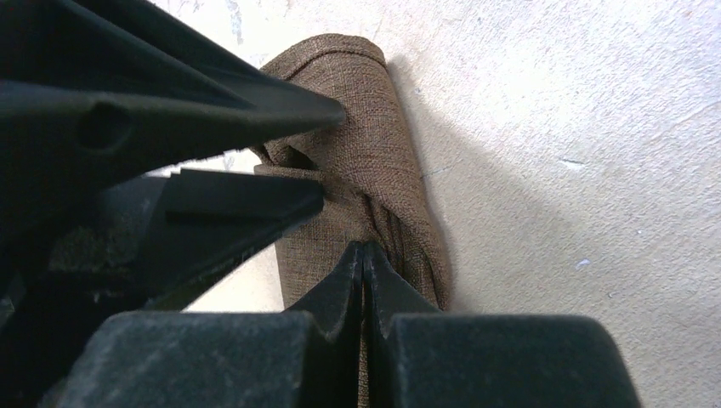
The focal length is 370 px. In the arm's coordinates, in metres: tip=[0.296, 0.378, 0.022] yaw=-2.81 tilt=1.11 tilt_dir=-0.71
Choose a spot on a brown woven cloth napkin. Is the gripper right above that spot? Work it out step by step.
Brown woven cloth napkin: at (356, 156)
Where the gripper would land: (383, 245)
Offset right in the picture: about 0.013 m (measured parallel to the ground, though from here the point appears left of the landing spot)
Offset up in the picture: about 0.034 m
Picture right, in the arm's axes = (cos(yaw), sin(yaw)) = (cos(-2.81), sin(-2.81)) = (-0.946, -0.326)
Picture up, in the arm's axes = (-sin(yaw), cos(yaw)) = (0.326, -0.946)
Move = offset right * picture right + offset up * picture up = 0.013 * (-0.946, -0.326) + 0.034 * (0.326, -0.946) = (-0.001, -0.036) m
Goal = tip + move = (0.296, 0.378) + (-0.001, -0.036) = (0.295, 0.342) m
Length of the move = sqrt((-0.001)^2 + (-0.036)^2) = 0.036 m
Lined up (within 0.02 m)? 0.036 >= 0.02, so no
